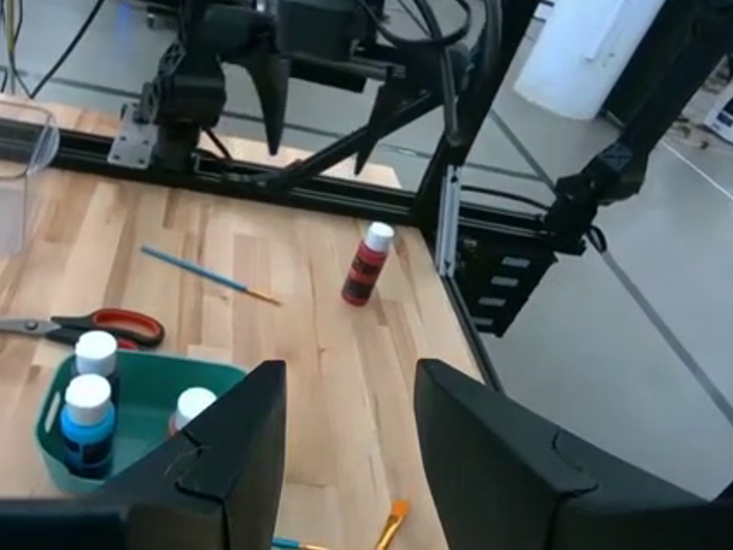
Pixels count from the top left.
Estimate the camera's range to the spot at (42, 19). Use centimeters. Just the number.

310.4

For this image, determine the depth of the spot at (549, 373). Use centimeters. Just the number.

209.4

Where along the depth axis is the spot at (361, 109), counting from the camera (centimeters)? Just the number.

339.9

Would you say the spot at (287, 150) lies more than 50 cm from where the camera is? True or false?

True

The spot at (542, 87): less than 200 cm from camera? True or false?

False

